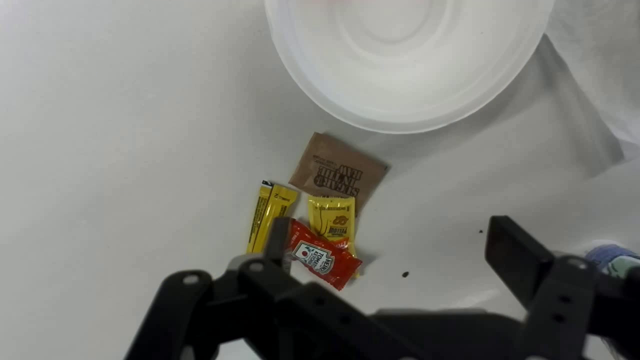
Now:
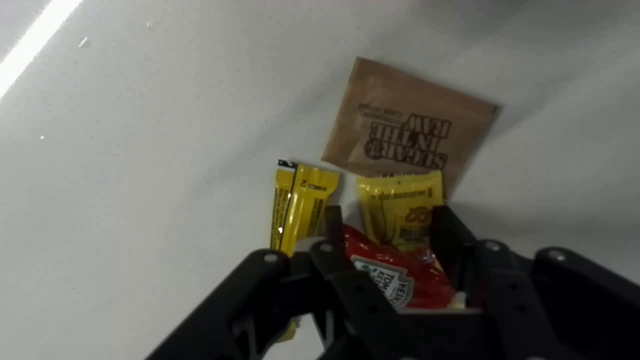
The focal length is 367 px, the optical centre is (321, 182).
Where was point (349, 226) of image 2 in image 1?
[300, 223]
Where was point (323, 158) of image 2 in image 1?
[289, 182]
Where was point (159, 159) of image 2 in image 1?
[187, 171]
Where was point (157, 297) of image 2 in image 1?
[169, 257]
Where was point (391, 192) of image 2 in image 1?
[326, 206]
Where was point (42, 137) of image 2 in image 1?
[111, 148]
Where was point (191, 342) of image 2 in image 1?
on the gripper
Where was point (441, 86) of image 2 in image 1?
[359, 152]
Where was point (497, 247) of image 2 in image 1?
on the gripper
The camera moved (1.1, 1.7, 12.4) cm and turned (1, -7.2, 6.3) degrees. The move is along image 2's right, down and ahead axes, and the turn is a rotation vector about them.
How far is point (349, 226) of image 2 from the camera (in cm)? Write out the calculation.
In image 1: (300, 223)
Lens distortion: small
With the camera's turn undone = (300, 223) rotated by (-1, 7.2, -6.3) degrees = (351, 229)
Disparity in y = 229 - 226 = 3 px, too small to triangulate
Depth ≈ 18.2 cm
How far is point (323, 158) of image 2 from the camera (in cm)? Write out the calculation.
In image 1: (289, 182)
Lens distortion: small
With the camera's turn undone = (289, 182) rotated by (-1, 7.2, -6.3) degrees = (336, 189)
Disparity in y = 189 - 158 = 31 px
Pixels from centre = 189 - 182 = 7 px
Depth = (focal length × move down - pixels from centre × move ahead) / disparity = (367 × 1.7 - 7 × 12.4) / 31 = (623.9 - 86.8) / 31 = 537.1 / 31 = 17.3 cm
